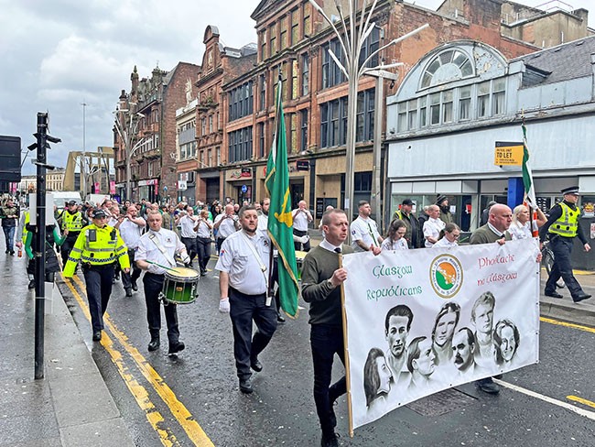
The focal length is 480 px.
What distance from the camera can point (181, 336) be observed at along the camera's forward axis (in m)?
6.85

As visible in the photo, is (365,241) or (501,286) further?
(365,241)

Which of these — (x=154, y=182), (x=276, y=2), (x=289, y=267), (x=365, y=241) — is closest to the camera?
(x=289, y=267)

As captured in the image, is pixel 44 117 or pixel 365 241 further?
pixel 365 241

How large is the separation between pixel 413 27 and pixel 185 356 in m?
23.3

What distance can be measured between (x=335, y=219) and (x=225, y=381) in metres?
2.48

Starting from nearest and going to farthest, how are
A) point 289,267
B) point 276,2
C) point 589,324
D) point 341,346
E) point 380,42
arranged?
point 341,346, point 289,267, point 589,324, point 380,42, point 276,2

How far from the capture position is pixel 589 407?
4363 millimetres

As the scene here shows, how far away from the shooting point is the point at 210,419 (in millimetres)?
4238

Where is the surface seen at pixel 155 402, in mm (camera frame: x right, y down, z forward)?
(-1352, 1700, 4594)

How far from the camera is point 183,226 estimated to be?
42.3 ft

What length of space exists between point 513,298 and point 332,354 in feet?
7.27

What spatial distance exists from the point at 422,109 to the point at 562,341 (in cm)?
1753

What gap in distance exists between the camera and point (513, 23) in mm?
30484

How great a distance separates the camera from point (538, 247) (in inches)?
200

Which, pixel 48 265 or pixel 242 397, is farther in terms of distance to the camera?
pixel 48 265

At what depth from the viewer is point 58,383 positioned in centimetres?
471

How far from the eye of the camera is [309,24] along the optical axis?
30969mm

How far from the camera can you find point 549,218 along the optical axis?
8.62m

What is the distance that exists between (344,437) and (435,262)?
64.2 inches

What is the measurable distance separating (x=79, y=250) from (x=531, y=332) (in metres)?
5.71

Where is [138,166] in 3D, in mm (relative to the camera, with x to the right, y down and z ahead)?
(-21940, -7903, 66812)

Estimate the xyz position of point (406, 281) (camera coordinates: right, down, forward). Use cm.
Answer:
(89, 47, 395)
